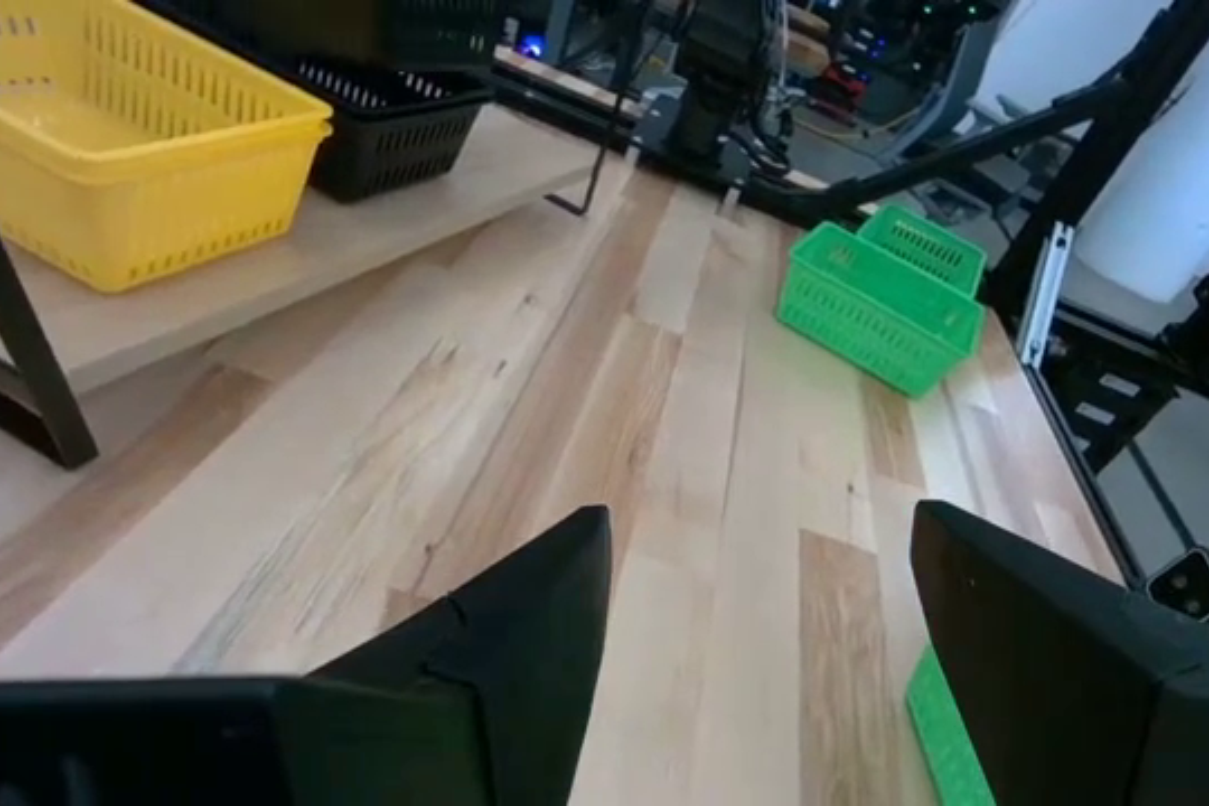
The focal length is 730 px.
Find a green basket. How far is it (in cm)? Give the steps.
Location: (883, 312)
Edges: (785, 287), (980, 338)
Apparent span = √((980 - 785)² + (338 - 287)²) = 202 px
Actual span ≈ 16.1 cm
Distance = focal length · actual span / apparent span = 730 · 16.1 / 202 = 58.2 cm
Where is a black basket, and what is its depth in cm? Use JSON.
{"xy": [406, 113], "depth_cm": 37.8}
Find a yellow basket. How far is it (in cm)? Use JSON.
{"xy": [186, 148], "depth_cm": 25.6}
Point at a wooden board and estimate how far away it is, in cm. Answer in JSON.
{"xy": [113, 334], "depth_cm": 26.0}
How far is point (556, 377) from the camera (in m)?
0.414
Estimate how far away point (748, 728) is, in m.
0.288
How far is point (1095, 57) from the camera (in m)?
3.106
